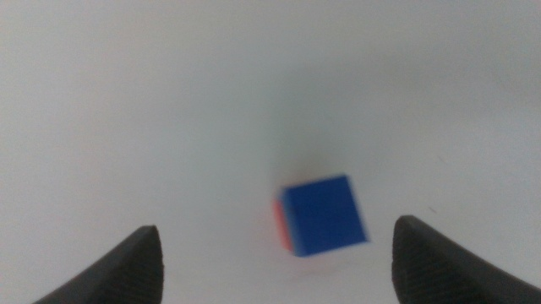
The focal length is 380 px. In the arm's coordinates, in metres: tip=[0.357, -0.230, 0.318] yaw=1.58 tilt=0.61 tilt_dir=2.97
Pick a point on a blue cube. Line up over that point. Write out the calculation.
Blue cube: at (322, 219)
Where the gripper would land: (243, 247)
Offset right in the picture ≈ 0.049 m
Offset up in the picture ≈ 0.019 m
Picture right, in the arm's axes = (cos(yaw), sin(yaw)) = (cos(1.58), sin(1.58)) = (-0.009, 1.000)
Picture up, in the arm's axes = (-sin(yaw), cos(yaw)) = (-1.000, -0.009)
Move = offset right × picture right + offset up × picture up = 0.049 × (-0.009, 1.000) + 0.019 × (-1.000, -0.009) = (-0.019, 0.049) m
Target = tip + move = (0.357, -0.230) + (-0.019, 0.049) = (0.338, -0.181) m
Length of the move = √((-0.019)² + 0.049²) = 0.053 m
Lined up to begin with (within 0.02 m)? 0.053 ≥ 0.02, so no
